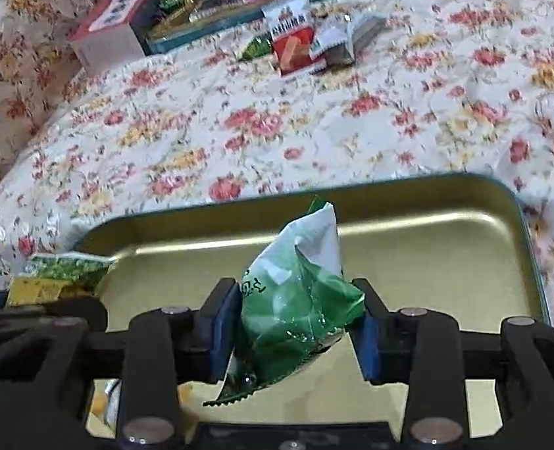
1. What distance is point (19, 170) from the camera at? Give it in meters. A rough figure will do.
0.48
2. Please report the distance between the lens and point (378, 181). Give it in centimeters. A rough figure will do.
29
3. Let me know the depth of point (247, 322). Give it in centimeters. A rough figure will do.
13
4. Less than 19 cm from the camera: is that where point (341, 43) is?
no
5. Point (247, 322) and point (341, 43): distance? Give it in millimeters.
317
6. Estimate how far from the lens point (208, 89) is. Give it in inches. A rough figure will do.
18
